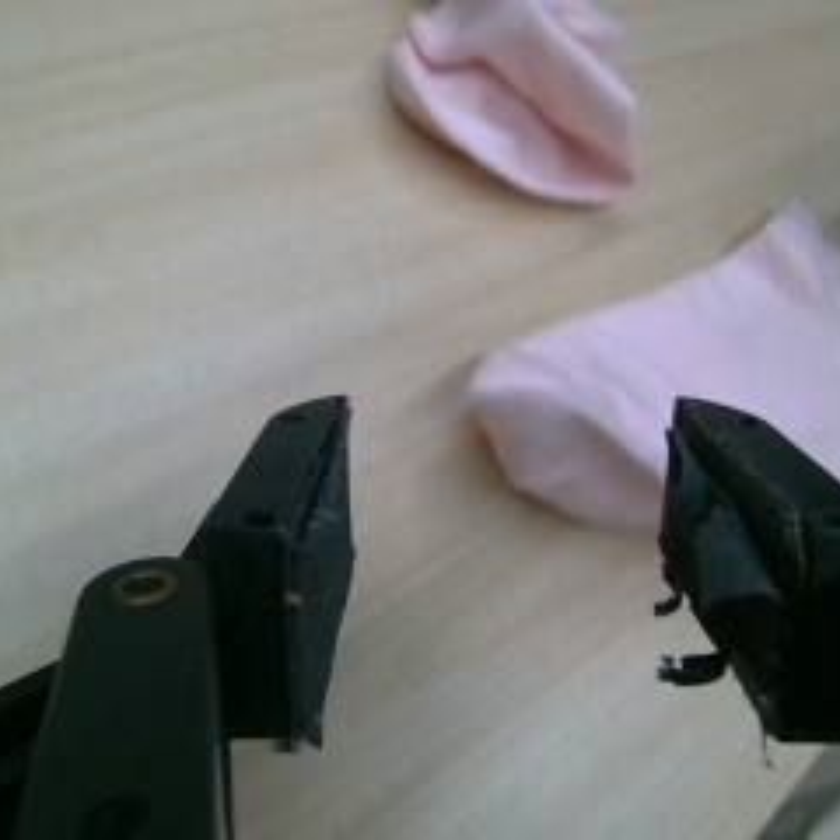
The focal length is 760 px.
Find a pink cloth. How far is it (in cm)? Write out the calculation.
Location: (509, 85)
Edge pixels: (397, 101), (635, 101)
Size in the image = 635 - 397 = 238 px
Real size ≈ 6.2 cm
Distance from the camera = focal length * real size / size in the image = 760 * 6.2 / 238 = 19.8 cm
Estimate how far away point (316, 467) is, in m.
0.084
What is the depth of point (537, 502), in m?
0.170
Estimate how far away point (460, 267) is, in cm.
19.3
